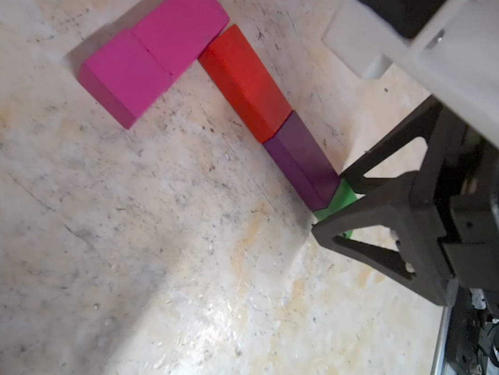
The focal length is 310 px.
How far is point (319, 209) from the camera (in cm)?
21.7
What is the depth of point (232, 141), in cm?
18.8
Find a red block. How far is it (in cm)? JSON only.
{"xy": [230, 62], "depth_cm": 17.8}
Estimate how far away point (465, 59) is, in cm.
11.6
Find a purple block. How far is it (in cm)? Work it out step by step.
Position in the image: (297, 155)
Edge pixels: (279, 129), (331, 200)
Size in pixels = √((331 − 279)² + (200 − 129)²) = 88 px
True size ≈ 5.9 cm
Depth = focal length × true size ÷ size in pixels = 310 × 5.9 ÷ 88 = 20.8 cm
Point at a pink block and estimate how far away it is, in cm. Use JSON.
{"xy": [178, 29], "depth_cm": 15.9}
